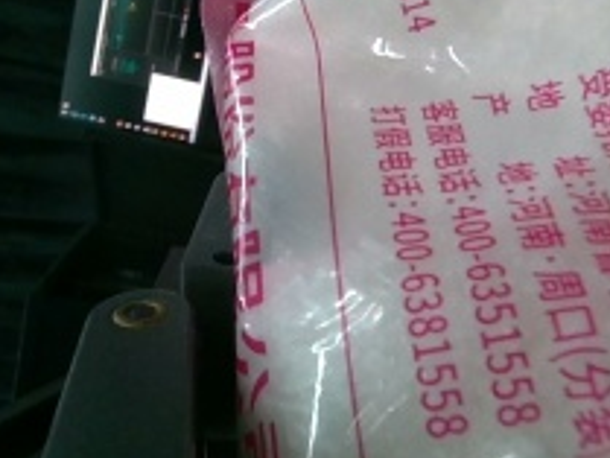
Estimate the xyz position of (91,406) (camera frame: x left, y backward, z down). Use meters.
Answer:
(0.021, -0.064, 0.018)

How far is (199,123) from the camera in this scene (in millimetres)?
1994

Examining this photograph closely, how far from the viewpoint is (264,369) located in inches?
3.10

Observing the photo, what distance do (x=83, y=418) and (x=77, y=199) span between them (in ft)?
7.980

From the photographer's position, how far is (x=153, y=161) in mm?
2096

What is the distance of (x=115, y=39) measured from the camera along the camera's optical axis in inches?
76.02

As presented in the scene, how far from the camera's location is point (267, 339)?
8.0cm

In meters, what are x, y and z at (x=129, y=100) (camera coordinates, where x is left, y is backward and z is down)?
(0.543, -1.973, -0.401)

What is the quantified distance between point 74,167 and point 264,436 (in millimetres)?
2408

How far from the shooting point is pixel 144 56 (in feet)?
6.388

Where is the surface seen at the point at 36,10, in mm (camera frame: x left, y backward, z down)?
(929, -2194, -761)

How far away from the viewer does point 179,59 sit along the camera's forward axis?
6.381 feet

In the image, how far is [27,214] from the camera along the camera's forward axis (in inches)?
92.58

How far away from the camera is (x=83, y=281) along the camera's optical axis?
203.7cm
